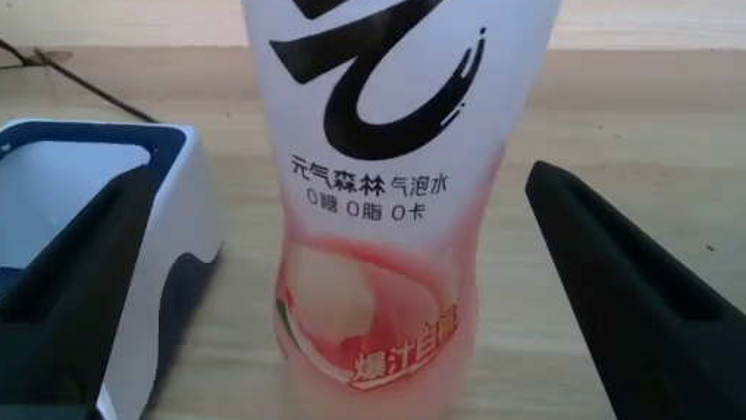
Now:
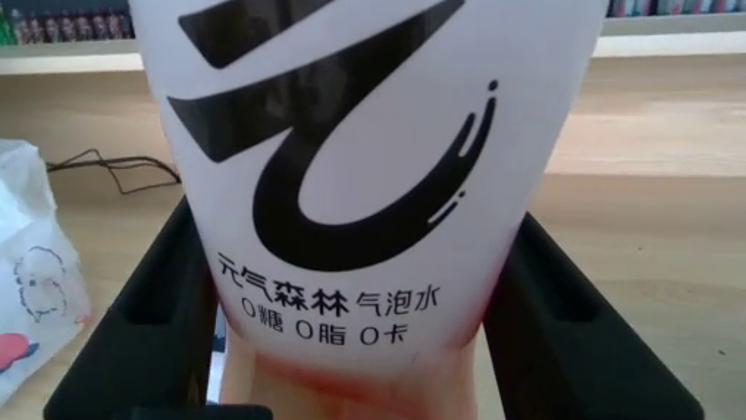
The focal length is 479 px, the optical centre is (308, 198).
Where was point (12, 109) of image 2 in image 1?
out of view
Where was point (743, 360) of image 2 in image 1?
[738, 257]
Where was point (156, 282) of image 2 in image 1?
on the gripper
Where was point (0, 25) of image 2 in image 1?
out of view
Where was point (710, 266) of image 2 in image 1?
[687, 145]
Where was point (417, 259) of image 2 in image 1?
moved
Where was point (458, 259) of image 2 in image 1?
moved
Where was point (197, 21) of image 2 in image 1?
on the gripper
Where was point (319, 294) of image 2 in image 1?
moved
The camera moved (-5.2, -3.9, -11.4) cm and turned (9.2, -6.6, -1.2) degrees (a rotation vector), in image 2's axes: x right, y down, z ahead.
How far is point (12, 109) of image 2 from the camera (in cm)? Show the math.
In image 1: out of view, so can't triangulate
Depth ≈ 69.8 cm
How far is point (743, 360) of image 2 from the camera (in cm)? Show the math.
In image 1: (738, 257)
Lens distortion: small
With the camera's turn undone = (738, 257) rotated by (-9.2, 6.6, 1.2) degrees = (867, 362)
Disparity in x = 867 − 743 = 124 px
Pixels from centre = 867 − 308 = 559 px
Depth = (focal length × move right − pixels from centre × move ahead) / disparity = (479 × (-5.2) − 559 × (-11.4)) / 124 = (-2490.8 − (-6372.6)) / 124 = 3881.8 / 124 = 31.3 cm
